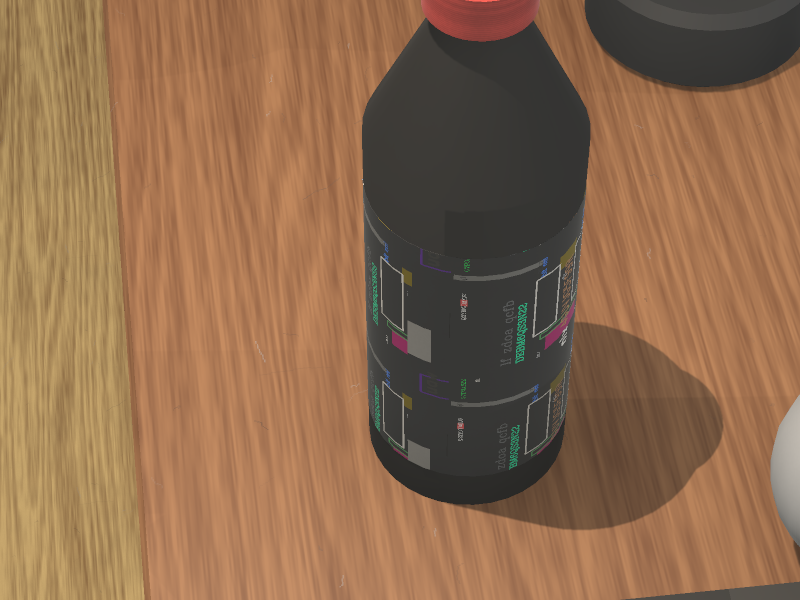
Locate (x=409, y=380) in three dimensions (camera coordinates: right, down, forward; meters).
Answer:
(0.003, 0.023, 0.619)

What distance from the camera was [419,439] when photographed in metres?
0.638

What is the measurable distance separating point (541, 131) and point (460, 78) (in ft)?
0.089

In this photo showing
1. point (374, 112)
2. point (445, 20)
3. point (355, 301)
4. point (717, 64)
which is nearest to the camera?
point (445, 20)

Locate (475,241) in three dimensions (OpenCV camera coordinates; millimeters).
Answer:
(20, -15, 565)

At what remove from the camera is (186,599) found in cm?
63.5

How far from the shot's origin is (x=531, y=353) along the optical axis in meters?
0.608

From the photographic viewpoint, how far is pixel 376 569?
64.2cm

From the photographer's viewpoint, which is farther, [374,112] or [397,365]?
[397,365]

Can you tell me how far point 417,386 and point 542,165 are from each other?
0.092 meters

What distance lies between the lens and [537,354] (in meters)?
0.611

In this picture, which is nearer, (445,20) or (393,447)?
(445,20)

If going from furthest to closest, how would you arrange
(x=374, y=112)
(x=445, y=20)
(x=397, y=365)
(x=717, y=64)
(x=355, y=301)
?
(x=717, y=64), (x=355, y=301), (x=397, y=365), (x=374, y=112), (x=445, y=20)

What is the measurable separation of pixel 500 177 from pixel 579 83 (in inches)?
9.14

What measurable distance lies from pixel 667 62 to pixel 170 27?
0.184 metres

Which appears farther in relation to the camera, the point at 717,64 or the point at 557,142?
the point at 717,64

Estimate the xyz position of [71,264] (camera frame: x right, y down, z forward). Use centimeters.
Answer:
(-29.5, -3.2, 192.4)

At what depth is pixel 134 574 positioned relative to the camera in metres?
1.710

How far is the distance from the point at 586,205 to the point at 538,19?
0.313ft

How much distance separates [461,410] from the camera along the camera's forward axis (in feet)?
2.036

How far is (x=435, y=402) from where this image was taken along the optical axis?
0.621 m

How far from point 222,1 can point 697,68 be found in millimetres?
180

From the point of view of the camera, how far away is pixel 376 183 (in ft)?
1.873
